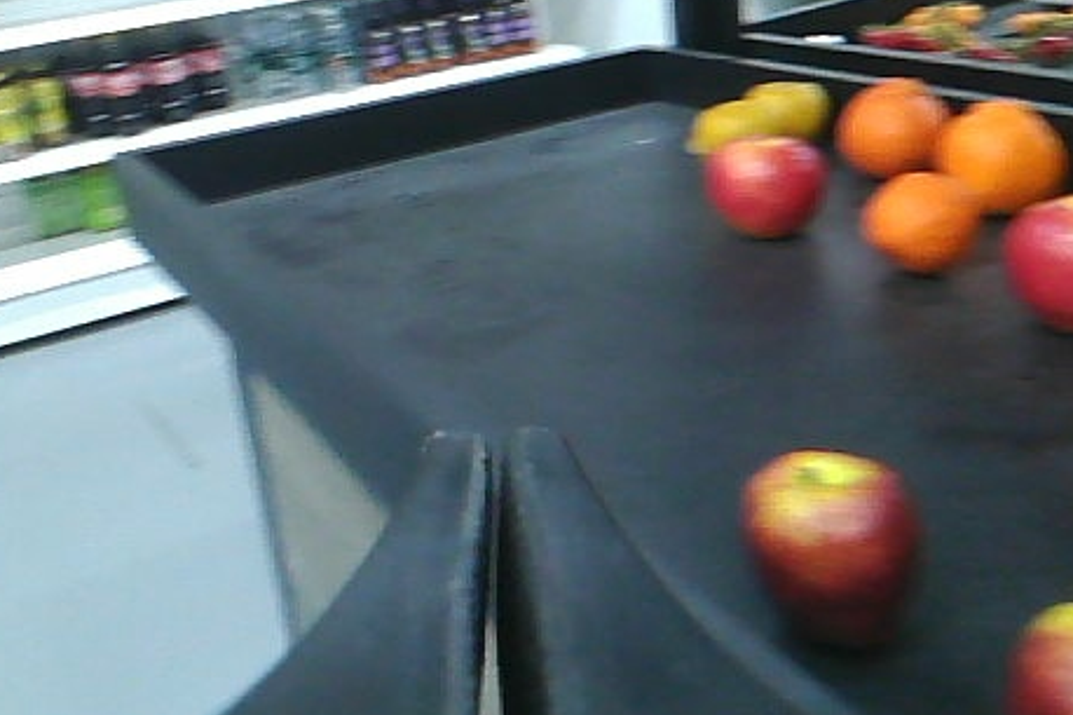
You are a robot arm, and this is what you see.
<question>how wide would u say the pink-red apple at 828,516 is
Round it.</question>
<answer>Approx. 7 cm.</answer>
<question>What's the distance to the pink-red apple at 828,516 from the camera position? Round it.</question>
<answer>Approx. 49 cm.</answer>
